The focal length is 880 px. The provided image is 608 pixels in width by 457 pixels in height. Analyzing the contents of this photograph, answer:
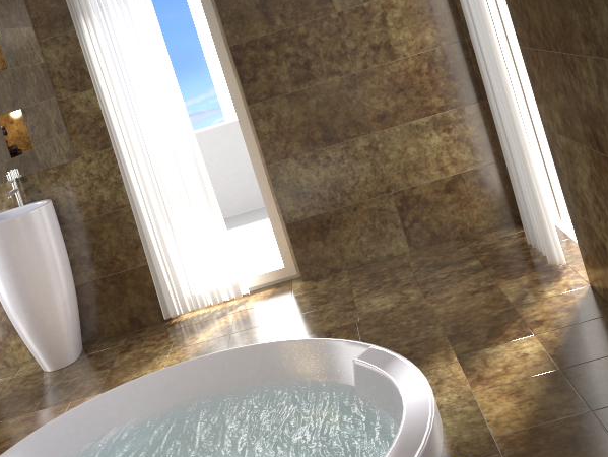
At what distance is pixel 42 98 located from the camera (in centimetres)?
492

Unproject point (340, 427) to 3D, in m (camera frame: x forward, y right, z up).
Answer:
(3.21, 0.12, -0.67)

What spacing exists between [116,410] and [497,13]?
275 cm

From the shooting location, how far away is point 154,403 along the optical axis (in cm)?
381

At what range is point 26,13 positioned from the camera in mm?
4804

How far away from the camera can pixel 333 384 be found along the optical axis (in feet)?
11.7

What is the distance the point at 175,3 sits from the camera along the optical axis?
2032 centimetres

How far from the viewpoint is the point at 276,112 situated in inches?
195

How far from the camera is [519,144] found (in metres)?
4.13

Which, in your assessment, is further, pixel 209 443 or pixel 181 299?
pixel 181 299

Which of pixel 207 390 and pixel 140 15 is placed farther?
pixel 140 15

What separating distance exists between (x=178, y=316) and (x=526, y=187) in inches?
85.2

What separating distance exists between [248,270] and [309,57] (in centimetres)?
164

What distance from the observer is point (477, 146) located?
5019 millimetres

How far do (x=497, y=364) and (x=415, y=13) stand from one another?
2155 mm

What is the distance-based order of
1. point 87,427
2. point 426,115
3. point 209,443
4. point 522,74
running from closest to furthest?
point 209,443, point 87,427, point 522,74, point 426,115

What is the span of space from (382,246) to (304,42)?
1.25 m

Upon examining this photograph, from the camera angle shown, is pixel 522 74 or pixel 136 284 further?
pixel 136 284

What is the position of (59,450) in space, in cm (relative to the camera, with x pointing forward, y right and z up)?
(361, -98, -87)

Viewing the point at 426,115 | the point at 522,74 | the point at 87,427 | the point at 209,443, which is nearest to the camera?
the point at 209,443

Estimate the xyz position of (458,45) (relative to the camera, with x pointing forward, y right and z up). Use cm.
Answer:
(488, 86, 102)

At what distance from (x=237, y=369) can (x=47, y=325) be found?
1.52 metres

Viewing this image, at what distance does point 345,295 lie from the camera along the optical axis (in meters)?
4.77
